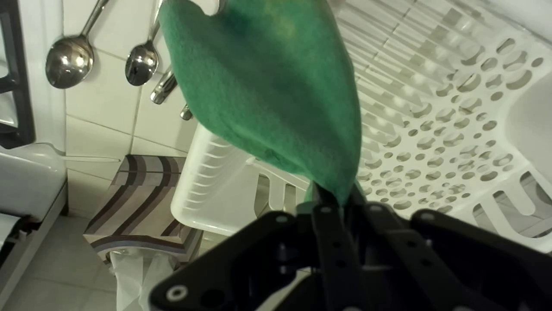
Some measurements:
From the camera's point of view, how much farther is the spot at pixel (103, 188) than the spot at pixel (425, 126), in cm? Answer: ~11.4 cm
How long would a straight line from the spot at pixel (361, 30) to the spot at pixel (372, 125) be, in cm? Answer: ~12.1 cm
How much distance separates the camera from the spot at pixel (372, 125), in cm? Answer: ~39.6 cm
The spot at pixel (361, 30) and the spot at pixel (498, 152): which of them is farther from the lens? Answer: The spot at pixel (498, 152)
